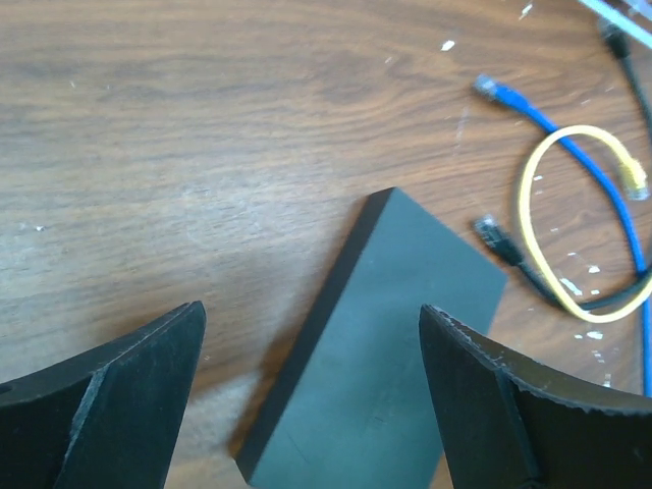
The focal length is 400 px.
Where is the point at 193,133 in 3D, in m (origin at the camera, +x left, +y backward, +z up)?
(0.067, -0.191, 0.055)

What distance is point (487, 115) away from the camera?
11.03 inches

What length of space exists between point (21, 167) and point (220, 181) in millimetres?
80

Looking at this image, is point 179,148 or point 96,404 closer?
point 96,404

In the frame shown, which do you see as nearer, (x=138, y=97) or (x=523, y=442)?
(x=523, y=442)

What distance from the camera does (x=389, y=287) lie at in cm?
20.8

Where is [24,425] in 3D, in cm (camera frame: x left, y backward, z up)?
(4.7, -6.1, -2.7)

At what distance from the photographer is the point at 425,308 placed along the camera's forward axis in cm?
14.1

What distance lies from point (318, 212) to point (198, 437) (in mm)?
126

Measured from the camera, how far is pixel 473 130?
0.273 metres

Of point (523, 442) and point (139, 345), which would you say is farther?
point (139, 345)

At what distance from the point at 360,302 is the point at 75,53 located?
6.70 inches

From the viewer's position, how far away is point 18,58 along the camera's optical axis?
0.162m

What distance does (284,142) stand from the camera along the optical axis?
0.212 metres

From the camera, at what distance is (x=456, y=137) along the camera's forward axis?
0.266 metres

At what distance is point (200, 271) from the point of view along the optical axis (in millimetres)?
189

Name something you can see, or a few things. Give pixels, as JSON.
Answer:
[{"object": "black cable", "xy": [492, 234]}, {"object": "yellow cable", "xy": [522, 204]}, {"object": "blue cable", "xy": [530, 107]}]

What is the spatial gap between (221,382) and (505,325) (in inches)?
7.72
